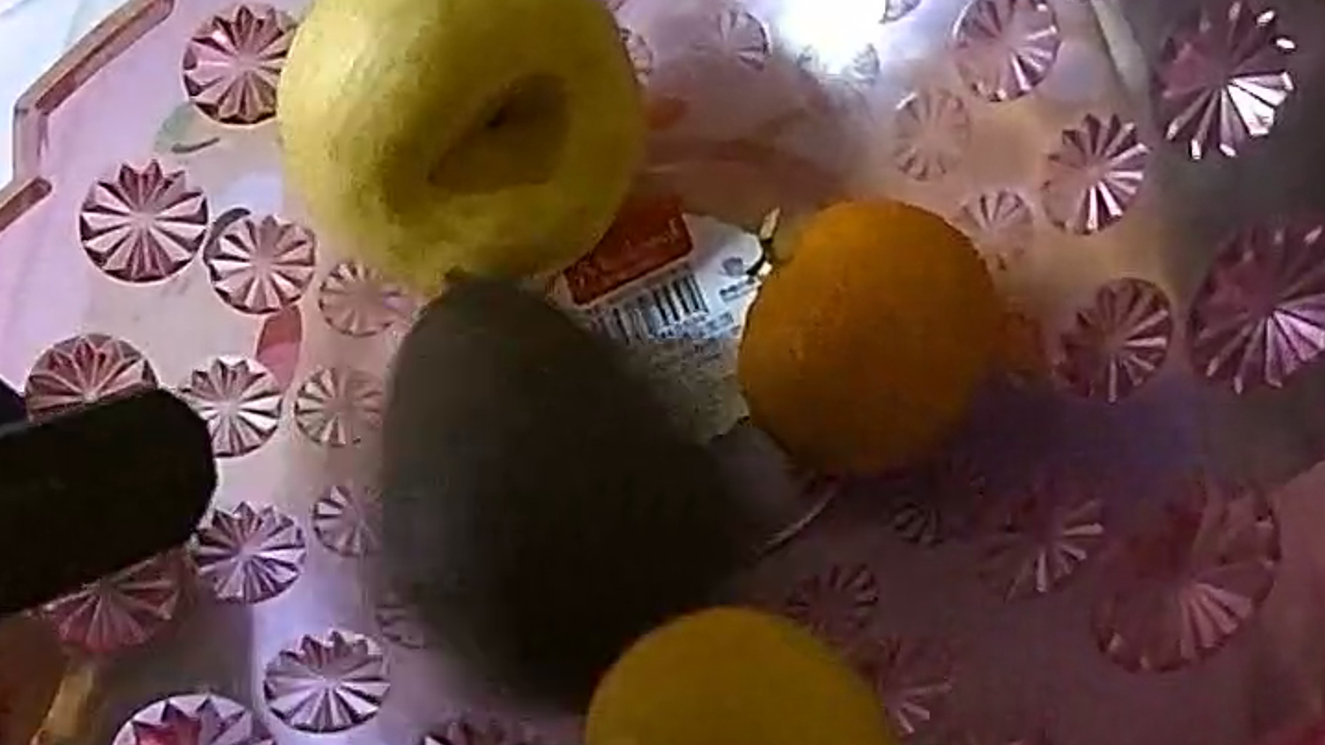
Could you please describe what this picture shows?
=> Several pieces of fruit, in yellow, orange and a very dark colour, sit on a shiny pinkish surface with round starburst patterns, near a label with a barcode.
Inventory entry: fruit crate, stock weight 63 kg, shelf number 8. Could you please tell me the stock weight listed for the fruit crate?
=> 63 kg.
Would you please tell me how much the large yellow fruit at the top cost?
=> I can't tell its price from the photo.
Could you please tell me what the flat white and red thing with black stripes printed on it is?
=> A label with a barcode.
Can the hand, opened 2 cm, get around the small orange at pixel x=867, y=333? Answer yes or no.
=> No.
